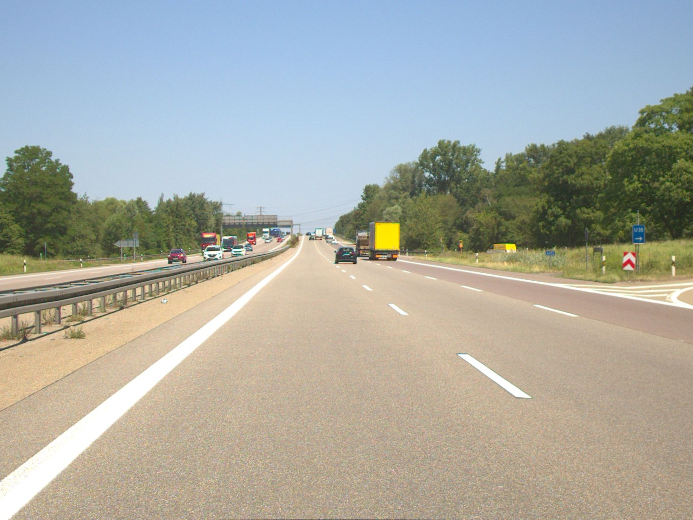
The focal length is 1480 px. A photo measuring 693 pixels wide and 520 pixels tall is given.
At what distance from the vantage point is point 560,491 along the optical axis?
9.38 m

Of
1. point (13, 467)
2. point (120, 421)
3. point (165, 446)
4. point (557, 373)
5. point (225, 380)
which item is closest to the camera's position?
point (13, 467)

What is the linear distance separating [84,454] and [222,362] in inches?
324

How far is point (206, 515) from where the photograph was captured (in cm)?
843

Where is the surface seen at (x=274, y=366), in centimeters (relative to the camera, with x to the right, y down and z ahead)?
(-91, 133, 1863)

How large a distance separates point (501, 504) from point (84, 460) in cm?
345

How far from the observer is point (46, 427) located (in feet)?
40.7

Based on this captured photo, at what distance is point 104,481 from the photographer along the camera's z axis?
9568 mm

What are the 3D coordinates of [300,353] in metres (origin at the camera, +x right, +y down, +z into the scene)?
(-0.65, 1.31, 21.03)

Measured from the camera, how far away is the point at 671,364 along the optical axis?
20078 millimetres

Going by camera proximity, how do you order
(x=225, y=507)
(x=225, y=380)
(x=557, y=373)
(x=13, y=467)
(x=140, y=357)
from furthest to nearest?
1. (x=140, y=357)
2. (x=557, y=373)
3. (x=225, y=380)
4. (x=13, y=467)
5. (x=225, y=507)

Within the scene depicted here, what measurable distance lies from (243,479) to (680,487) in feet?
9.36

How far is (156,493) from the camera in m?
9.24

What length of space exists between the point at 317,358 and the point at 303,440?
8505 mm

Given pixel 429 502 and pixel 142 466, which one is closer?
pixel 429 502

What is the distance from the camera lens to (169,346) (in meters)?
22.1

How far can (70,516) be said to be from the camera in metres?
8.37

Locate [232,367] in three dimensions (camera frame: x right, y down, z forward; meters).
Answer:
(-1.43, 1.33, 18.57)

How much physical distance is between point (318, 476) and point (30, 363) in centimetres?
988

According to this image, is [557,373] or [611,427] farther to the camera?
[557,373]

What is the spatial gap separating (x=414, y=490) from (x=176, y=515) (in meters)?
1.73

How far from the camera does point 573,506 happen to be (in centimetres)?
885

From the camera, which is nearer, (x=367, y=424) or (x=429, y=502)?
(x=429, y=502)
